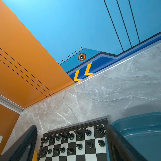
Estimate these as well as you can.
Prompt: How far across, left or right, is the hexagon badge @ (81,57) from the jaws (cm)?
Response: The off-center distance of the hexagon badge @ (81,57) from the gripper centerline is 6.2cm right.

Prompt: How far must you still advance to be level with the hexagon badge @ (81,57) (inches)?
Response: Along the gripper's pointing direction, the hexagon badge @ (81,57) lies ahead of the fingertips by 16.7in.

